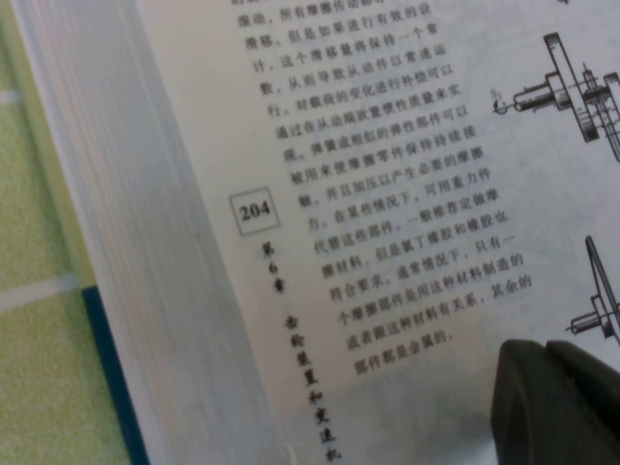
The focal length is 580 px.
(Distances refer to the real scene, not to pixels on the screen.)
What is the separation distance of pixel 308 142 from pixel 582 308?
6.9 centimetres

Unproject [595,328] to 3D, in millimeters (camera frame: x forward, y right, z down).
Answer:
(126, 62, 19)

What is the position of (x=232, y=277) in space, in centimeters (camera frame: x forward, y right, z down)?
(11.4, -1.4, 0.7)

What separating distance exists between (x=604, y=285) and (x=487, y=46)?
5.9 centimetres

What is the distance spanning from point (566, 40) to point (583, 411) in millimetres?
91

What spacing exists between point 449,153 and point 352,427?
0.201 feet

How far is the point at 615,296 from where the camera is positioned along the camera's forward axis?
0.128 metres

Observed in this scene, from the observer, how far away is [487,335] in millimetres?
122

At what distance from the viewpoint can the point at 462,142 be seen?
0.129m

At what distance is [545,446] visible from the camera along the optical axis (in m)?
0.076

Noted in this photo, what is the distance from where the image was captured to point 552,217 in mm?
129

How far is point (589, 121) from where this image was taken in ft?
0.441

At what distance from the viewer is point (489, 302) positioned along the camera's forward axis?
123mm

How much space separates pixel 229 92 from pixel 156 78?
0.014 metres

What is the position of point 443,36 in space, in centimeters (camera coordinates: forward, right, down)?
(13.2, 3.1, -4.6)

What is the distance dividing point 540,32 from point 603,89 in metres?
0.020

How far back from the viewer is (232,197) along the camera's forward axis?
0.380 ft

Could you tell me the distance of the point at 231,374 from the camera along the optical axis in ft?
0.368
